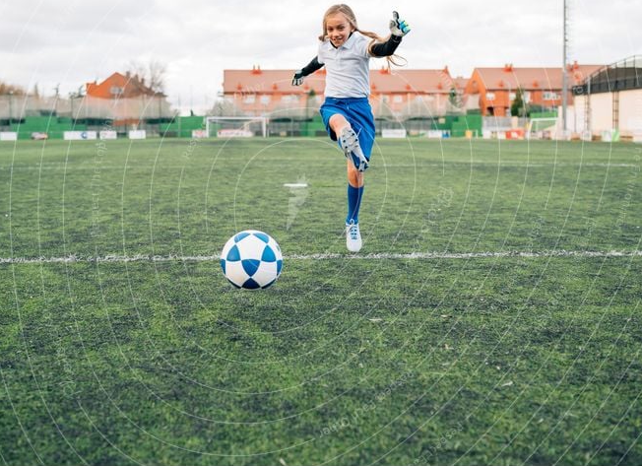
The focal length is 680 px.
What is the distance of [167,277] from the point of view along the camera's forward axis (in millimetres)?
5484

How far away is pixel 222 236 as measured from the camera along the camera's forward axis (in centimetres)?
743

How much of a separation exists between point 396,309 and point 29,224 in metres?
5.67

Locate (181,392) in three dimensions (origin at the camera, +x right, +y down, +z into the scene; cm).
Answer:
(-67, 76, 324)

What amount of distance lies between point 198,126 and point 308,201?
47.2m

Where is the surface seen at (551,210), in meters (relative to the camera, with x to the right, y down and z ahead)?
(3.24, -0.32, 9.67)

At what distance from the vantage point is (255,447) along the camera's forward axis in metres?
2.75

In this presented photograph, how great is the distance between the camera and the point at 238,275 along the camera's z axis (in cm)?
492

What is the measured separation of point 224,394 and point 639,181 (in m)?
13.2

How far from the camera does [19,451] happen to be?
107 inches

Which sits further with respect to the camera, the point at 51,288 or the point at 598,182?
the point at 598,182

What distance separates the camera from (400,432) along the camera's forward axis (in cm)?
289

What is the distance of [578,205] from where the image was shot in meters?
10.3

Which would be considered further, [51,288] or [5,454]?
[51,288]

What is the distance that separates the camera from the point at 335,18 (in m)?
6.71

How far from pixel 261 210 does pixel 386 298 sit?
15.8ft

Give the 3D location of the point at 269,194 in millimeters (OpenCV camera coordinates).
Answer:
(-877, -651, 11503)

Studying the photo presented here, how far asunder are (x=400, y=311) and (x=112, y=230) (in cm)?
451

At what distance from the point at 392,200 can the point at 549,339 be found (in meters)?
6.73

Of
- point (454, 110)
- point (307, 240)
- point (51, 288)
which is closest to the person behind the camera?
point (51, 288)

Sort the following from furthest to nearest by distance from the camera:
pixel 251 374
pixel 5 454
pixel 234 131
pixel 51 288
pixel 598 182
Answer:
pixel 234 131, pixel 598 182, pixel 51 288, pixel 251 374, pixel 5 454

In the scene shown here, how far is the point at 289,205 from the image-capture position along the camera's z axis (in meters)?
10.0
